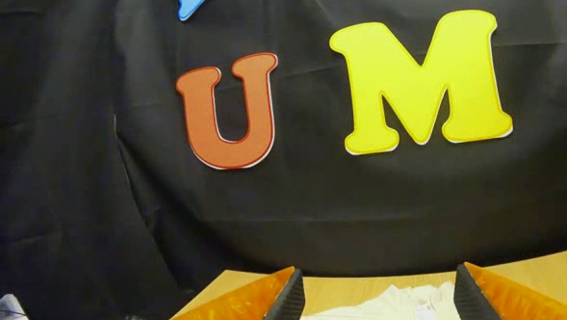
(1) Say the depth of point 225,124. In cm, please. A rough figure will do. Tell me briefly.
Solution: Depth: 73 centimetres.
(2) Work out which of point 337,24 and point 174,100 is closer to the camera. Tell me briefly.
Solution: Should be point 337,24.
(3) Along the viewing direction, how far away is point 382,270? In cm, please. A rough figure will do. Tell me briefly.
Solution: Approximately 64 centimetres.
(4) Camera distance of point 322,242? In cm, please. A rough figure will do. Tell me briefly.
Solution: Approximately 68 centimetres.
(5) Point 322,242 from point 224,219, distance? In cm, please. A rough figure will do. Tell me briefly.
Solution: 27 centimetres or so.
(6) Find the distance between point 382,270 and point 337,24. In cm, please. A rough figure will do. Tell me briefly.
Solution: Straight line: 61 centimetres.
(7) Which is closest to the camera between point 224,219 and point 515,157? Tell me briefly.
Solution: Point 515,157 is closest.
